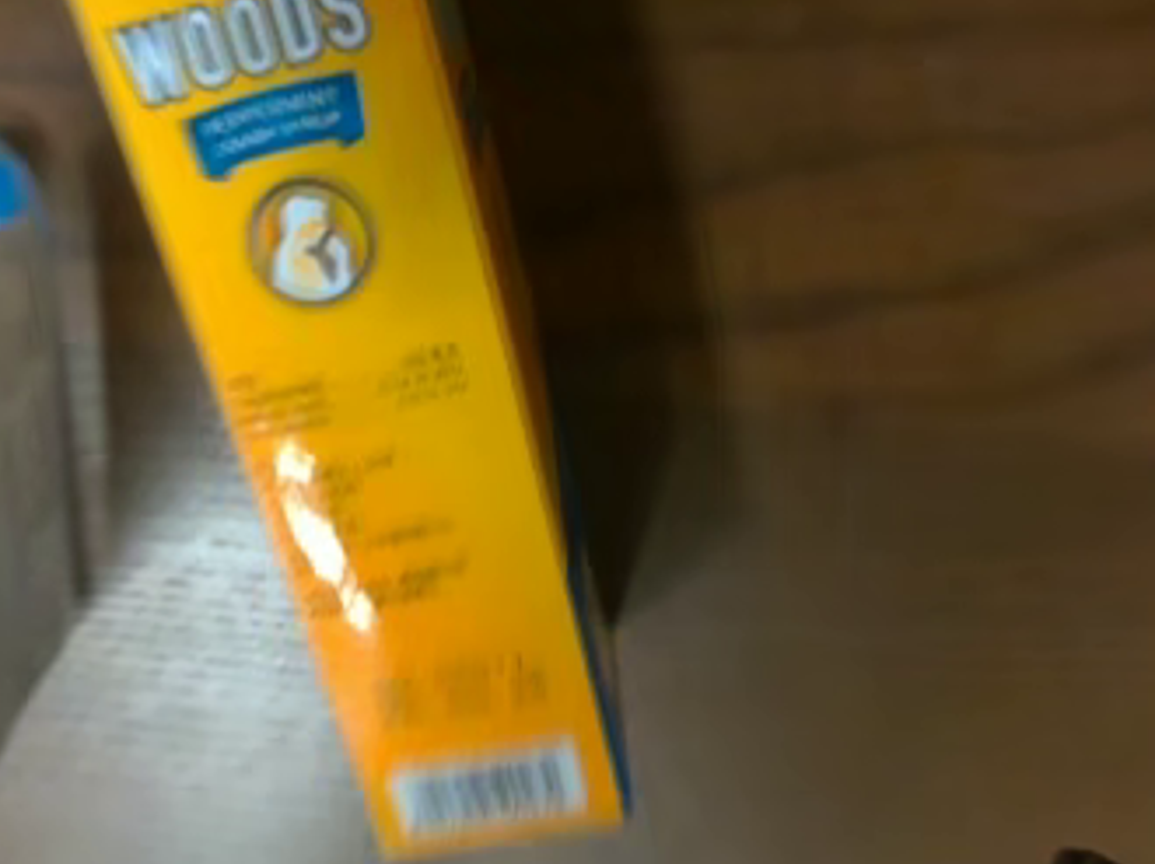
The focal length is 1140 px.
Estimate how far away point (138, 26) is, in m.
0.135
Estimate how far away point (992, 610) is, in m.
0.224
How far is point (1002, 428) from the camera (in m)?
0.207
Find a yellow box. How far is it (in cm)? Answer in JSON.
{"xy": [260, 1], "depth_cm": 13.3}
